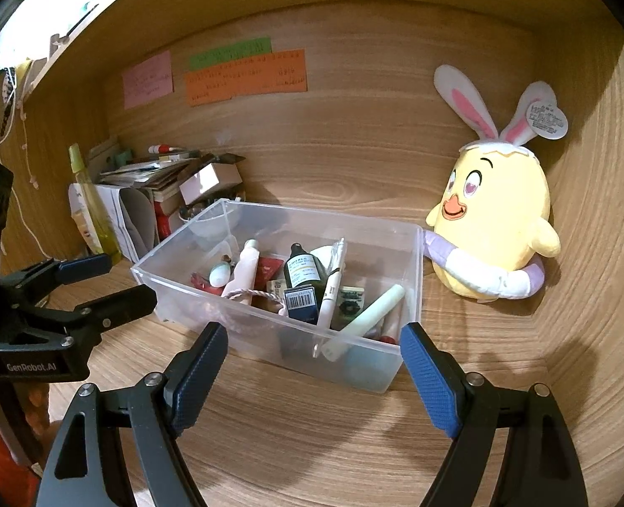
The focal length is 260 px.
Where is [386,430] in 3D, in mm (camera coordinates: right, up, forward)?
(58, -135, 158)

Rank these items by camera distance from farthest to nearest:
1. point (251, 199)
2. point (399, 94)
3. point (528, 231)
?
point (251, 199)
point (399, 94)
point (528, 231)

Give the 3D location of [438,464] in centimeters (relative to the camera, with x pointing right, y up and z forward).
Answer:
(9.4, -15.5, 12.6)

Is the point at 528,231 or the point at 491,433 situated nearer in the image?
the point at 491,433

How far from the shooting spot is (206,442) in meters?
0.150

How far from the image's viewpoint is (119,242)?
13.85 inches

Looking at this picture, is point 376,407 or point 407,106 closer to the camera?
point 376,407

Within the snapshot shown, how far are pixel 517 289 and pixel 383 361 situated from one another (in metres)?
0.142

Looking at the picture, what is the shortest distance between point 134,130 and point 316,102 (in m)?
0.382

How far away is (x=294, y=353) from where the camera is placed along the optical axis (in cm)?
18.5

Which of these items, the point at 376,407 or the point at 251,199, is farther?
the point at 251,199

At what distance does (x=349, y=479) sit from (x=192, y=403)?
0.459ft

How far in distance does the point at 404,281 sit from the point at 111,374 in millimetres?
347

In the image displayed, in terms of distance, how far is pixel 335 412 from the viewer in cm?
17.5

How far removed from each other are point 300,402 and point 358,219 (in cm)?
19.2

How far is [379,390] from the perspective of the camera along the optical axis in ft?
0.602

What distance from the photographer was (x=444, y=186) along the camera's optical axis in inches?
12.84

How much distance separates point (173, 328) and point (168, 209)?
199 mm

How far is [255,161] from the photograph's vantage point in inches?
15.16

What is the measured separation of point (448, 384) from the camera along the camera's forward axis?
67mm

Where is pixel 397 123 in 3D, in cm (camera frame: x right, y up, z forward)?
(11.4, 17.3, 30.0)

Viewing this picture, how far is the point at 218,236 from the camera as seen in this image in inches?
13.24

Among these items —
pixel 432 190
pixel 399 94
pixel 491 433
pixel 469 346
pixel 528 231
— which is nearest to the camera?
pixel 491 433
